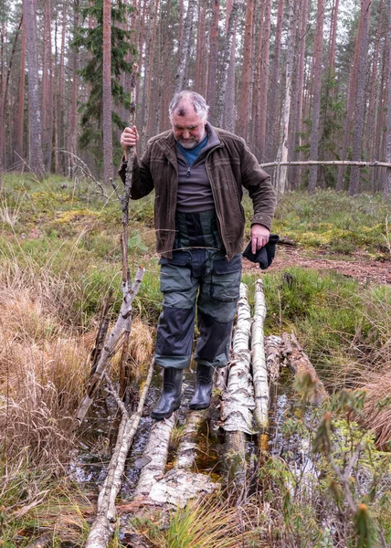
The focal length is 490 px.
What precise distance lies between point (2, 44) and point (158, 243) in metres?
29.6

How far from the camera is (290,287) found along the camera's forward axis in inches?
252

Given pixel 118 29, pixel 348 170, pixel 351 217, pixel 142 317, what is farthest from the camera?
pixel 348 170

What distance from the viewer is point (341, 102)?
21781 mm

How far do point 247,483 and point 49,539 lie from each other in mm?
1146

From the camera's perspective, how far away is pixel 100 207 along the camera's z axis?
11.8m

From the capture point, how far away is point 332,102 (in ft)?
74.2

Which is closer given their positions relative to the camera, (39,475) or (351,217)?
(39,475)

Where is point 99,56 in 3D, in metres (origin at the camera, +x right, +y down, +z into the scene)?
(-3.25, -7.35, 16.47)

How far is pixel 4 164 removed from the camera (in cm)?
2997

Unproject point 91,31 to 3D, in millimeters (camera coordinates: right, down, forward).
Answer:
(-3384, -7915, 15930)

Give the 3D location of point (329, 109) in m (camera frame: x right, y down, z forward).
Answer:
(6.30, -7.76, 22.97)

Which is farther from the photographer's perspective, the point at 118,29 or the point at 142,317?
the point at 118,29

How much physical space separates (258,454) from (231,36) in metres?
13.6

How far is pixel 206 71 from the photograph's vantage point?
29.5m

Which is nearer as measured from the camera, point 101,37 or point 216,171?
point 216,171

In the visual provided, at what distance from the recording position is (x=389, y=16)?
72.5 feet

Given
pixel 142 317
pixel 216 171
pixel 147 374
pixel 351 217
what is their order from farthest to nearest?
pixel 351 217
pixel 142 317
pixel 147 374
pixel 216 171

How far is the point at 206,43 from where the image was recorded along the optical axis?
30297mm

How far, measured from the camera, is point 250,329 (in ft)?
18.0

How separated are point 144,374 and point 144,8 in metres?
26.9

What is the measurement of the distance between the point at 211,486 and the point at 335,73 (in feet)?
75.1

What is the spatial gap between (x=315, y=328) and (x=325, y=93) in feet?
66.7
